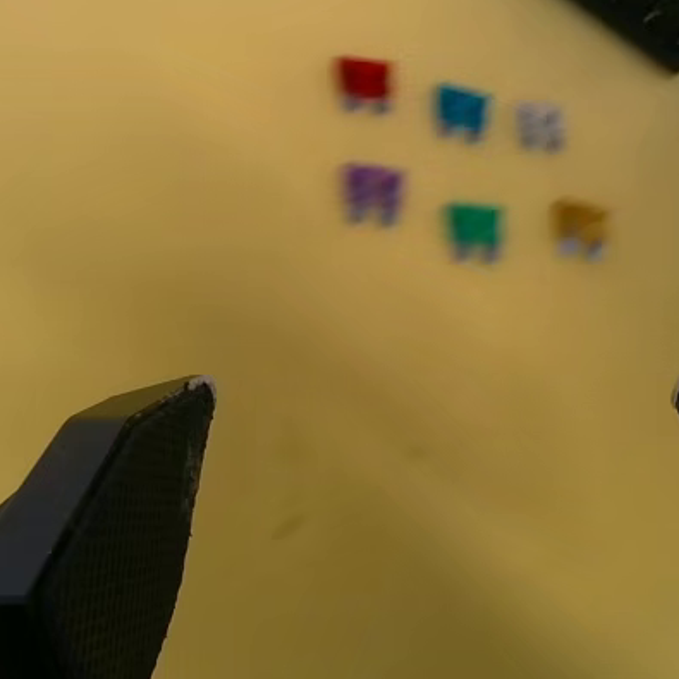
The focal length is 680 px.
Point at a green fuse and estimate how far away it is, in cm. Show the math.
Position in the image: (475, 226)
Edges: (449, 232), (501, 232)
Apparent span = 501 - 449 = 52 px
Real span ≈ 1.7 cm
Depth = focal length * real span / apparent span = 680 * 1.7 / 52 = 22.2 cm
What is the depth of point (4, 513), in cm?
6.2
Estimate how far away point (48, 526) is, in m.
0.06
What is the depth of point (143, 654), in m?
0.07
